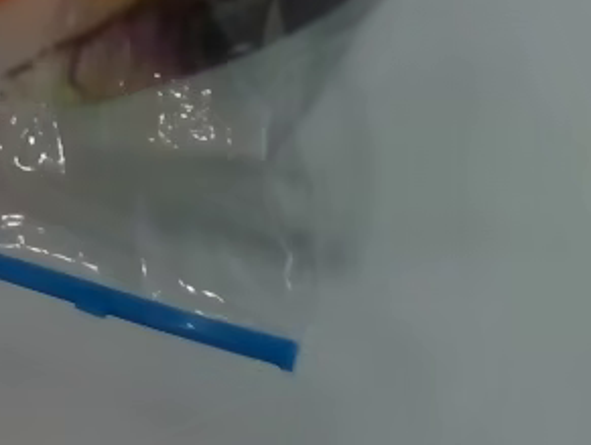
Less than 20 centimeters from the camera: is that where the bag @ (7, 143) is? Answer in JSON.
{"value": false}

Depth estimate for the surface at (482, 234), please. Answer in centimetres. Answer in JSON.
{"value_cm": 45.3}

If I drew a straight line from the bag @ (7, 143) to the surface at (63, 350), how long would it be? Answer in centimetres. Answer in JSON.
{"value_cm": 9.7}

Quick one: depth of the surface at (260, 267)? Answer in centimetres. Answer in JSON.
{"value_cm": 47.9}

Depth of the surface at (63, 350) from the viewer? Answer in centimetres. Answer in JSON.
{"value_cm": 49.4}

Give me the depth of the surface at (301, 368). Answer in centimetres. Answer in JSON.
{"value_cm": 46.0}

20 centimeters: is the surface at (248, 232) farther than that from the camera? Answer in JSON.
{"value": true}

camera to the surface at (137, 124) distance pls
Answer in centimetres. Answer in JSON.
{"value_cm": 51.3}

